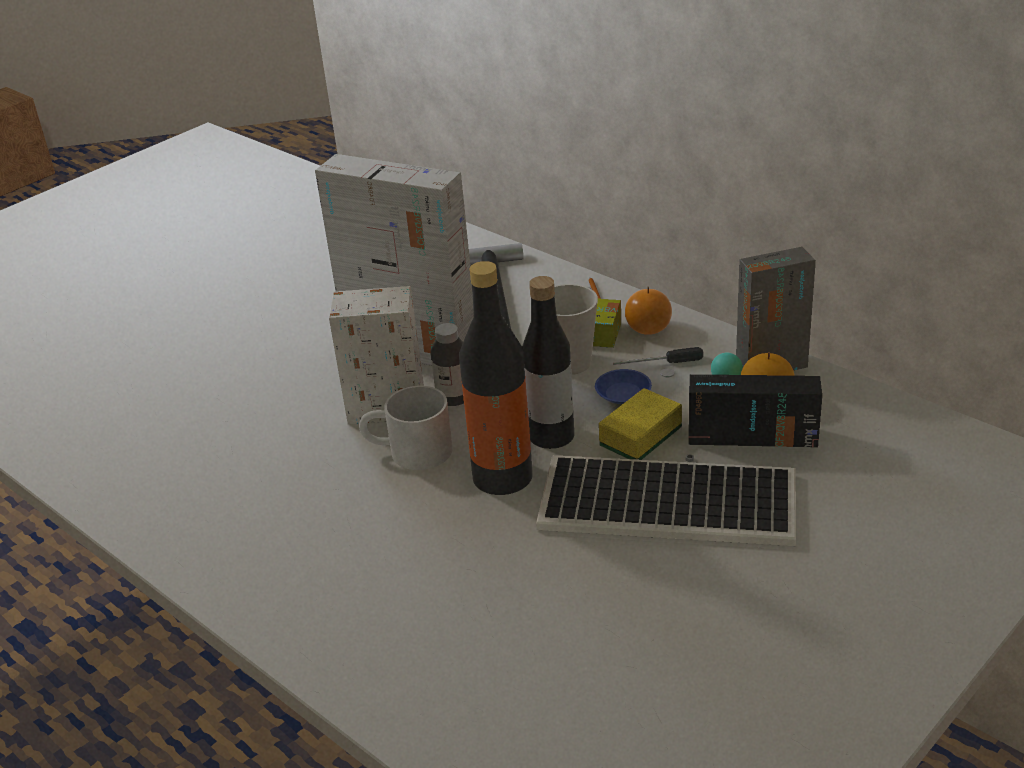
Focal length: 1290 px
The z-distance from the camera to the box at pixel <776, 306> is 5.6 feet.
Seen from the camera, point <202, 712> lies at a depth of 8.3 feet.
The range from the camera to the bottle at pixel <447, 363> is 5.6 feet.
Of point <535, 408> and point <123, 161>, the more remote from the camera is point <123, 161>.
